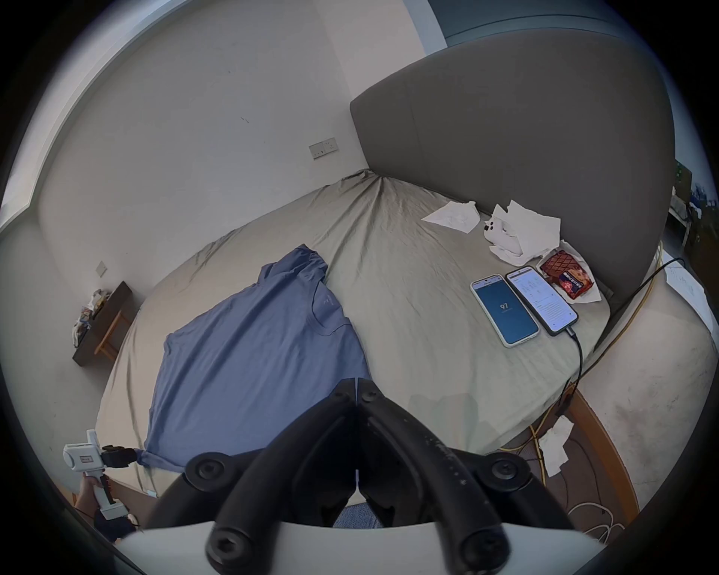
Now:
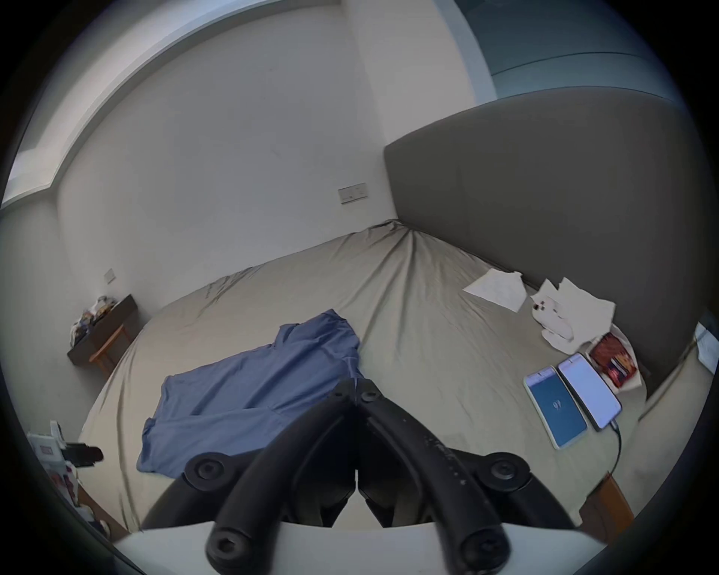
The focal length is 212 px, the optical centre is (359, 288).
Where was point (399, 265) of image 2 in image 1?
[366, 205]
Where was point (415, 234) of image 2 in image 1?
[384, 180]
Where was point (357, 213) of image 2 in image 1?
[329, 166]
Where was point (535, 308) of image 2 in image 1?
[485, 229]
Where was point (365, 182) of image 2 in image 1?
[334, 137]
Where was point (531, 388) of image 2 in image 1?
[477, 290]
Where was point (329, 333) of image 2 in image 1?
[302, 264]
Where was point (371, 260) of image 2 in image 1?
[342, 205]
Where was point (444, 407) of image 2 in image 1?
[396, 307]
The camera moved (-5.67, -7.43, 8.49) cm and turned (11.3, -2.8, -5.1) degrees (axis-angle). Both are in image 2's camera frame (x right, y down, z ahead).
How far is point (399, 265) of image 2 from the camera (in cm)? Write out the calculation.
In image 1: (366, 205)
Lens distortion: small
With the camera's turn undone = (366, 205) rotated by (-11.3, 2.8, 5.1) degrees = (381, 251)
Parallax in x = 381 - 399 = -18 px
Pixels from centre = 381 - 359 = 22 px
Depth = (focal length * move right - pixels from centre * move ahead) / parallax = (212 * (-5.67) - 22 * 8.49) / (-18) = (-1202.04 - 186.78) / (-18) = -1388.82 / (-18) = 77.2 cm
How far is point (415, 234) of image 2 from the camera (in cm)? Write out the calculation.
In image 1: (384, 180)
Lens distortion: too large to triangulate
Depth ≈ 104.3 cm
